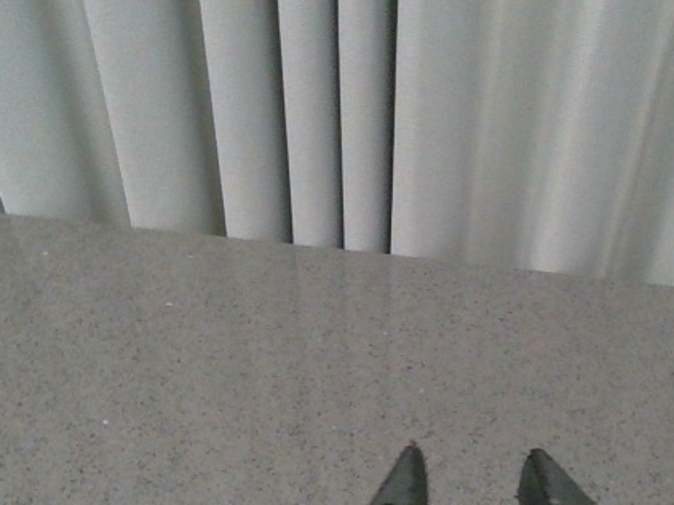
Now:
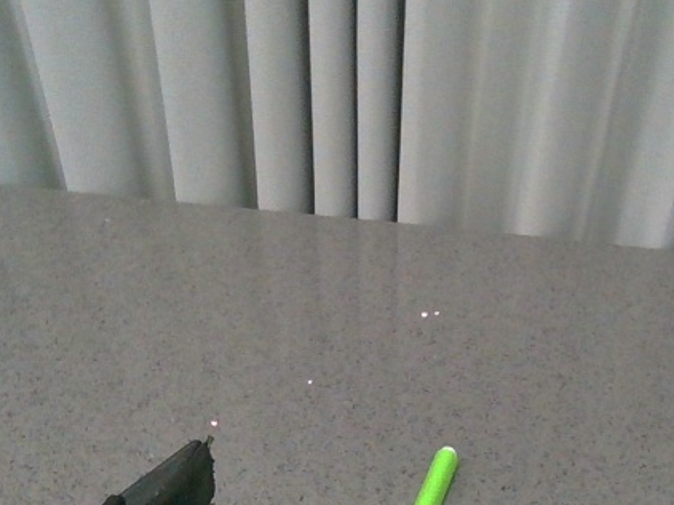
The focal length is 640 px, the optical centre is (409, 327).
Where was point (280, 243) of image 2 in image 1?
[249, 284]
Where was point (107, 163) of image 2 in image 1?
[50, 181]
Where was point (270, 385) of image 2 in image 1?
out of view
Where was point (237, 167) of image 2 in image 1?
[201, 186]
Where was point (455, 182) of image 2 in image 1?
[460, 208]
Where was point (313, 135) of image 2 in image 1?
[290, 151]
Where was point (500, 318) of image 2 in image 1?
[515, 395]
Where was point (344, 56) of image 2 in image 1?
[323, 58]
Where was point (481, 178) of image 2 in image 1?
[491, 203]
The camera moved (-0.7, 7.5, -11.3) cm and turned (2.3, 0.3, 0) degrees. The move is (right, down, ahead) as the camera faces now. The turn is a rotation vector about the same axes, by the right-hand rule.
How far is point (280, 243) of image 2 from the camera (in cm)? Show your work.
Same point in image 1: (249, 284)
Lens distortion: small
Corrected for the turn = (249, 284) rotated by (-2.3, -0.3, 0) degrees = (246, 310)
Disparity in y = 310 − 243 = 67 px
Pixels from centre = 310 − 327 = -17 px
Depth = (focal length × move down − pixels from centre × move ahead) ÷ disparity = (640 × 7.5 − (-17) × (-11.3)) ÷ 67 = (4800 − 192.1) ÷ 67 = 4607.9 ÷ 67 = 68.8 cm
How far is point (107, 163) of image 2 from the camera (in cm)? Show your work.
Same point in image 1: (50, 181)
Lens distortion: small
Corrected for the turn = (50, 181) rotated by (-2.3, -0.3, 0) degrees = (49, 207)
Disparity in x = 49 − 107 = -58 px
Pixels from centre = 49 − 409 = -360 px
Depth = (focal length × move right − pixels from centre × move ahead) ÷ disparity = (640 × (-0.7) − (-360) × (-11.3)) ÷ (-58) = (-448 − 4068) ÷ (-58) = -4516 ÷ (-58) = 77.9 cm
